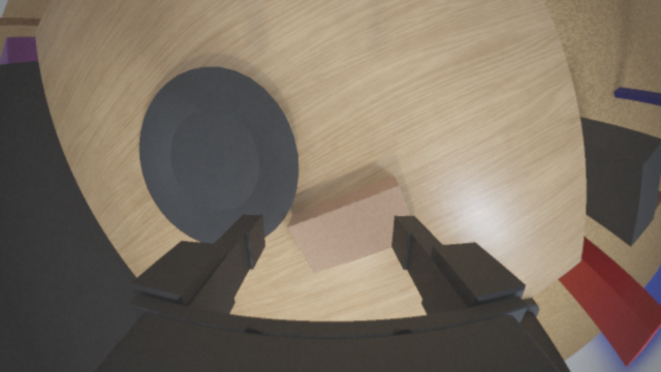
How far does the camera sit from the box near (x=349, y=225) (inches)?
9.5 inches.
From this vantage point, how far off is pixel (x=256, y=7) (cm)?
19.8 centimetres.
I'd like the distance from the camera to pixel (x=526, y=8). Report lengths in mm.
172 millimetres.
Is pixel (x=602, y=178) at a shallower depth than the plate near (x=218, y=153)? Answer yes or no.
No.
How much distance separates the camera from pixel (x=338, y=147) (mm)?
244 millimetres.
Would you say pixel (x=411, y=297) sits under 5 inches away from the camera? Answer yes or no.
No.
